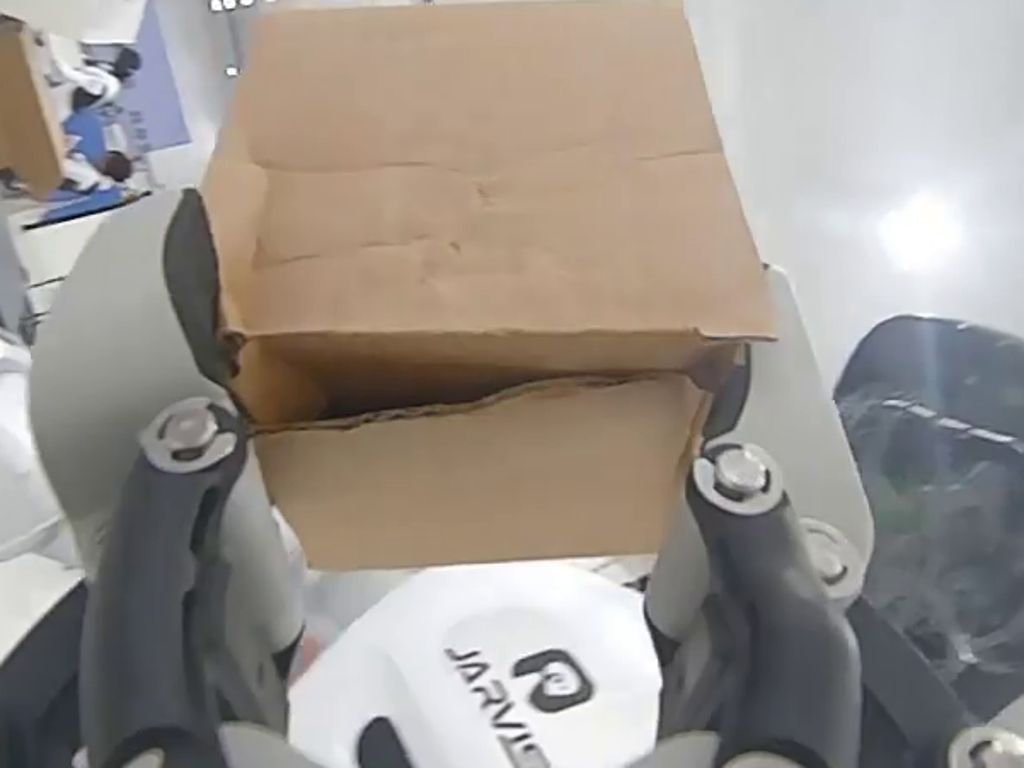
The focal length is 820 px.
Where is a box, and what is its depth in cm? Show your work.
Pixel: (498, 280)
Opposite edges: (222, 296), (762, 266)
Span in the image = sqrt((762 - 222)**2 + (296 - 266)**2) = 541 px
True span ~ 7.3 cm
Depth = focal length * true span / span in the image = 820 * 7.3 / 541 = 11.1 cm
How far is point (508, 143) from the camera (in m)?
0.125
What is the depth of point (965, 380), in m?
0.425
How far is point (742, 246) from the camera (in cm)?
11.2
